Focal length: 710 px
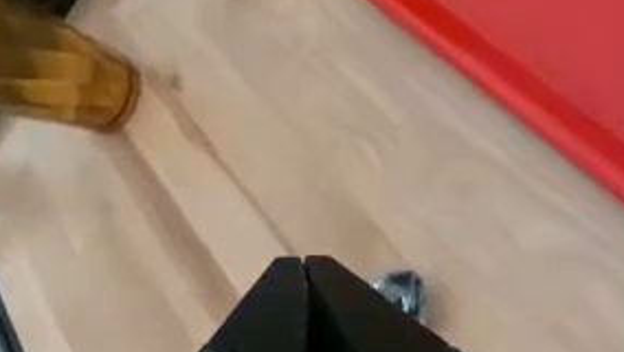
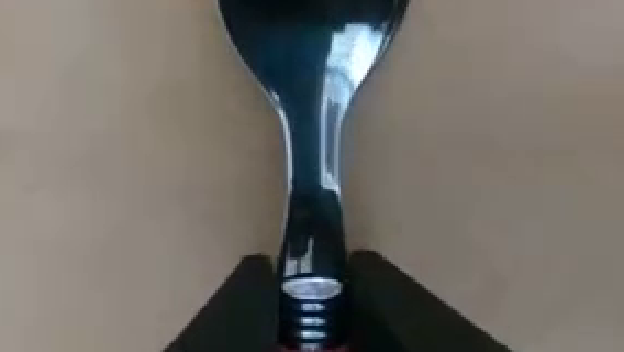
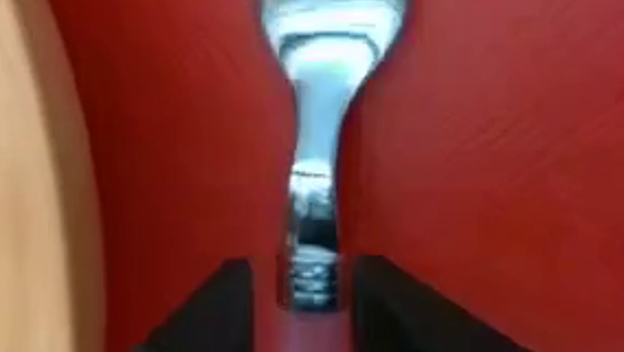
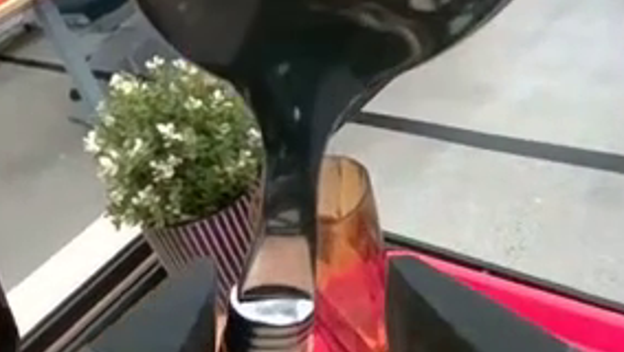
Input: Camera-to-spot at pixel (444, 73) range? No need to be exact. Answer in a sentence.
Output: Along the camera's viewing axis, the spot at pixel (444, 73) is 2.52 m out.
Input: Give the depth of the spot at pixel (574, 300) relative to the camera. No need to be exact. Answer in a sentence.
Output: The spot at pixel (574, 300) appears at a camera distance of 0.54 m.
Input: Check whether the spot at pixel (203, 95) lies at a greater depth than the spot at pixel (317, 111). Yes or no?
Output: yes
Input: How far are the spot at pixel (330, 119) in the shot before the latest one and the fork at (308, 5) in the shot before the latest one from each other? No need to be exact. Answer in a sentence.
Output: As the crow flies, the spot at pixel (330, 119) in the shot before the latest one to the fork at (308, 5) in the shot before the latest one is 0.02 m.
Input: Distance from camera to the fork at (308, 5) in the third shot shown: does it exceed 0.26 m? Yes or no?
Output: no
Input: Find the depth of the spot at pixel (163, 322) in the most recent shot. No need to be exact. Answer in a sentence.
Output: The depth at the spot at pixel (163, 322) in the most recent shot is 0.08 m.
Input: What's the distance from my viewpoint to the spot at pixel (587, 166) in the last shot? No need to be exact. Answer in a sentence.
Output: In camera coordinates, the spot at pixel (587, 166) in the last shot has a depth of 1.92 m.
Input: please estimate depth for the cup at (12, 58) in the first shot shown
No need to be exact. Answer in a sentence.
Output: The cup at (12, 58) in the first shot shown is at a depth of 0.43 m.
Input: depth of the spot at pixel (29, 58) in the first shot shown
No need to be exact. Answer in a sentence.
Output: Along the camera's viewing axis, the spot at pixel (29, 58) in the first shot shown is 0.44 m out.
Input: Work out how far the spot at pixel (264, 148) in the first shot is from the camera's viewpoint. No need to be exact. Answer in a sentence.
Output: The distance from the camera to the spot at pixel (264, 148) in the first shot is 0.45 m.
